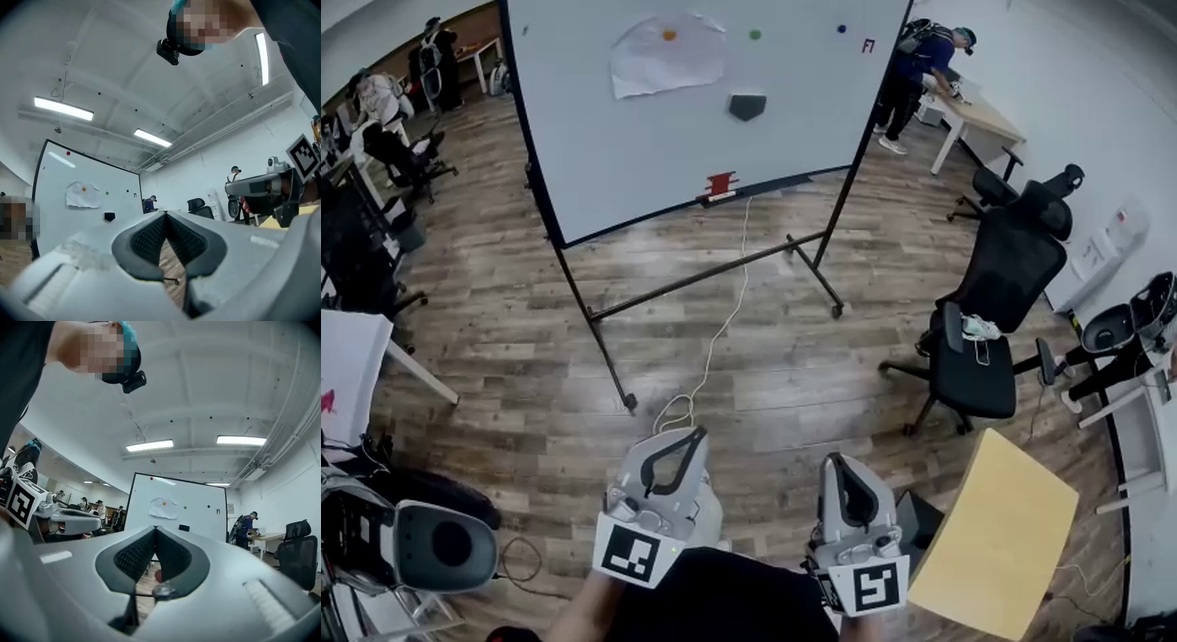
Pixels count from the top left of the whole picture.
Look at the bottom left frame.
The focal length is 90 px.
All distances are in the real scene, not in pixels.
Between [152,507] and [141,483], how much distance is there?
293mm

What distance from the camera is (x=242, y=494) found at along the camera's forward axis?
14.550 feet

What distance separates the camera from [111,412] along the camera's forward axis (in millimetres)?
2082

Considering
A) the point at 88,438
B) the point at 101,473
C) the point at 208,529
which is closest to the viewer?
the point at 208,529

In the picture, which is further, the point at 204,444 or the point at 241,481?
the point at 241,481

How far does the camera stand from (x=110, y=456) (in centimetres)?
385.6

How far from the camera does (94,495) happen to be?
181.82 inches

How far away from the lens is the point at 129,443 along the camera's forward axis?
10.456 ft

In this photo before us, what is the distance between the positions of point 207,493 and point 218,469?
3.491 metres

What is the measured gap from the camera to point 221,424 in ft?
7.097

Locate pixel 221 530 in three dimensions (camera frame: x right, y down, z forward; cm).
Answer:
(72.9, 58.4, 95.0)

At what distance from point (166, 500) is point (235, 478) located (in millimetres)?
4146

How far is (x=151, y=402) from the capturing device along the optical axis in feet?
6.328

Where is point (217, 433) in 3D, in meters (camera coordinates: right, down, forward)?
(1.756, -1.462, 2.451)

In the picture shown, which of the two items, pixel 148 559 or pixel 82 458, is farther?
pixel 82 458

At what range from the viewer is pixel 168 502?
995 mm

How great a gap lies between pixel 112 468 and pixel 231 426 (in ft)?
16.359
